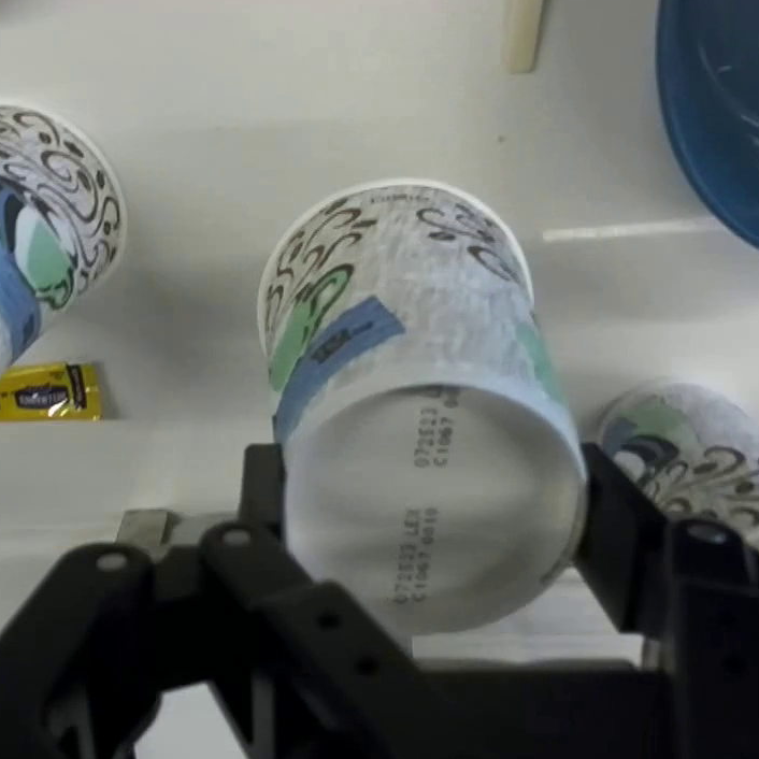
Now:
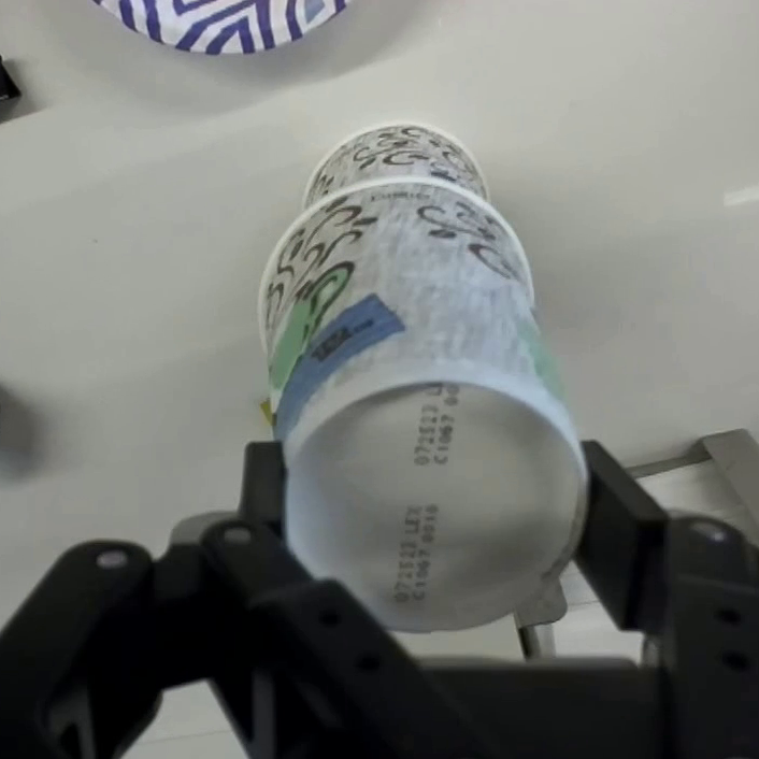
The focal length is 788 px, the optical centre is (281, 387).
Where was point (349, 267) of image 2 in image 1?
moved
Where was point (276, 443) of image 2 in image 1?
on the gripper
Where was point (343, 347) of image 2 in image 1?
moved
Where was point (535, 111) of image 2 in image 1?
[173, 125]
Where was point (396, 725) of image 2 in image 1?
on the gripper
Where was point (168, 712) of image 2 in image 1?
out of view
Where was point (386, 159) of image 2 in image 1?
out of view
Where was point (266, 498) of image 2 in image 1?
on the gripper
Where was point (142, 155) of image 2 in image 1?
out of view
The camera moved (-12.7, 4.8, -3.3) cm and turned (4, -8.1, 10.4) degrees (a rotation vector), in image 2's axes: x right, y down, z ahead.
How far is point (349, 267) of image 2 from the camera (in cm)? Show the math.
In image 1: it moved, so can't triangulate
Depth by eye ~ 18.5 cm
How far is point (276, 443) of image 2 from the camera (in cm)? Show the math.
In image 1: it moves with the camera, so can't triangulate
Depth by eye ~ 15.8 cm
